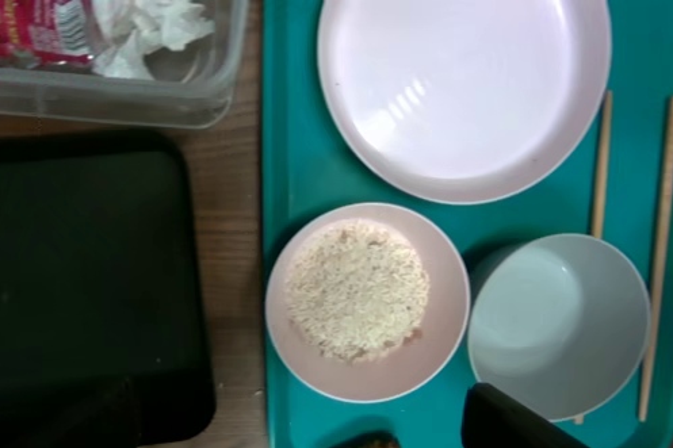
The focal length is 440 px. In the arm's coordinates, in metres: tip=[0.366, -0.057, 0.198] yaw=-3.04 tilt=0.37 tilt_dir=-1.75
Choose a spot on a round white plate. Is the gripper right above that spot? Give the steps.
Round white plate: pixel (462, 80)
Where the gripper would land: (272, 275)
Offset right in the picture ≈ 0.125 m
Offset up in the picture ≈ 0.122 m
Picture right, in the arm's axes = (cos(yaw), sin(yaw)) = (cos(-3.04), sin(-3.04)) = (-0.995, -0.101)
Picture up, in the arm's axes = (-sin(yaw), cos(yaw)) = (0.101, -0.995)
Move = offset right * picture right + offset up * picture up = 0.125 * (-0.995, -0.101) + 0.122 * (0.101, -0.995) = (-0.112, -0.134) m
Goal = tip + move = (0.366, -0.057) + (-0.112, -0.134) = (0.254, -0.191) m
Distance to move = sqrt((-0.112)^2 + (-0.134)^2) = 0.175 m
Lined up (within 0.02 m)? 0.175 >= 0.02, so no
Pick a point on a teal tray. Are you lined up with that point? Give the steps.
Teal tray: pixel (668, 31)
Where the gripper would land: (272, 275)
Offset right in the picture ≈ 0.272 m
Offset up in the picture ≈ 0.160 m
Picture right, in the arm's axes = (cos(yaw), sin(yaw)) = (cos(-3.04), sin(-3.04)) = (-0.995, -0.101)
Picture up, in the arm's axes = (-sin(yaw), cos(yaw)) = (0.101, -0.995)
Move = offset right * picture right + offset up * picture up = 0.272 * (-0.995, -0.101) + 0.160 * (0.101, -0.995) = (-0.254, -0.187) m
Goal = tip + move = (0.366, -0.057) + (-0.254, -0.187) = (0.112, -0.244) m
Distance to move = sqrt((-0.254)^2 + (-0.187)^2) = 0.315 m
Lined up (within 0.02 m)? 0.315 >= 0.02, so no
